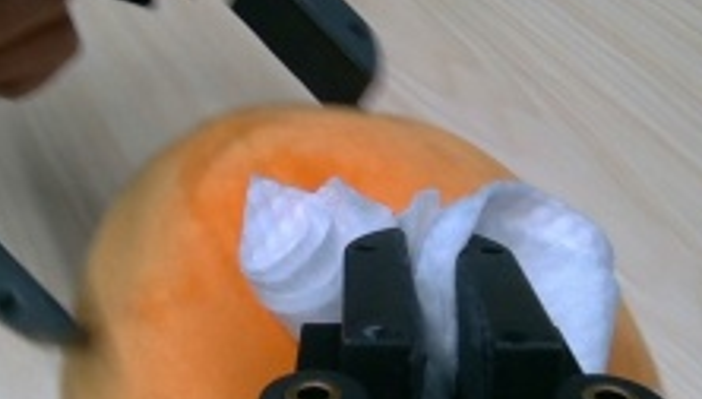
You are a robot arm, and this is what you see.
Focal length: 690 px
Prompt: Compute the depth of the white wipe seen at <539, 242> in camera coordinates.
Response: 117 mm

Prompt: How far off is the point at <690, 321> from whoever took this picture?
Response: 219 mm

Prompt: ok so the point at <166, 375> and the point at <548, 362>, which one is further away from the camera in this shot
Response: The point at <166, 375>

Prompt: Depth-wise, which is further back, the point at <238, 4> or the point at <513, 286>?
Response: The point at <238, 4>

